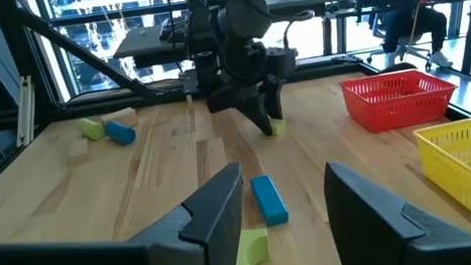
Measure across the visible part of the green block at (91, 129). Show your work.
Physical size ≈ 5.9 cm
Opposite edges: (75, 124), (104, 134)
Size in pixels = √((104 - 75)² + (134 - 124)²) = 31 px
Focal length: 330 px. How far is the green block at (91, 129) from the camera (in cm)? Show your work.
Depth = focal length × physical size / size in pixels = 330 × 5.9 / 31 = 62.8 cm
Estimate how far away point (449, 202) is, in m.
0.353
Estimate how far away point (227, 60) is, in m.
0.482
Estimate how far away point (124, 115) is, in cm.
64.6
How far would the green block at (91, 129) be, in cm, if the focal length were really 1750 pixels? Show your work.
Depth = focal length × physical size / size in pixels = 1750 × 5.9 / 31 = 333.1 cm
